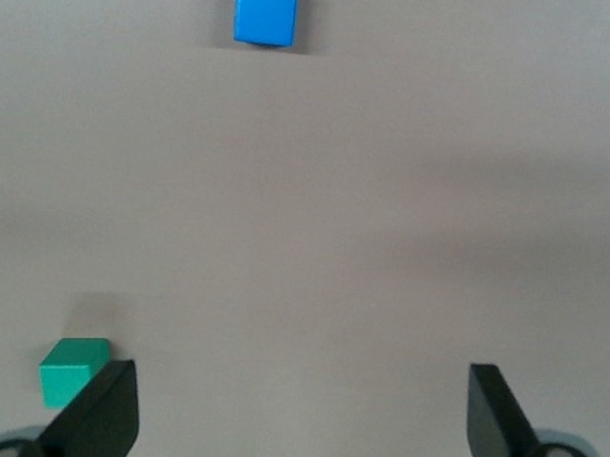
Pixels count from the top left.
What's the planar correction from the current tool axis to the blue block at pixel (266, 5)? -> left: 0.052 m, up: 0.163 m
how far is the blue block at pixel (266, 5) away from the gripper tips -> approximately 0.363 m
